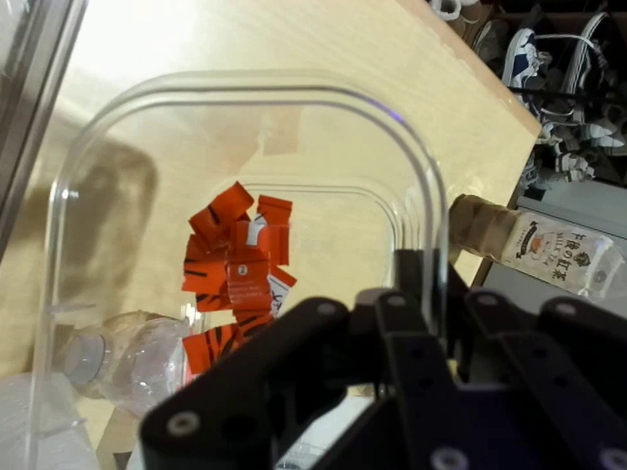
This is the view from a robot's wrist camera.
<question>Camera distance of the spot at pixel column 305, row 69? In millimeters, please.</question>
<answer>Approx. 362 mm.</answer>
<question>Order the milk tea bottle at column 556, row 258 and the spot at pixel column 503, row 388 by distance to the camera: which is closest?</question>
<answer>The spot at pixel column 503, row 388.</answer>
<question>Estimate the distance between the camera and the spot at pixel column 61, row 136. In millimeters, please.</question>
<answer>Approx. 281 mm.</answer>
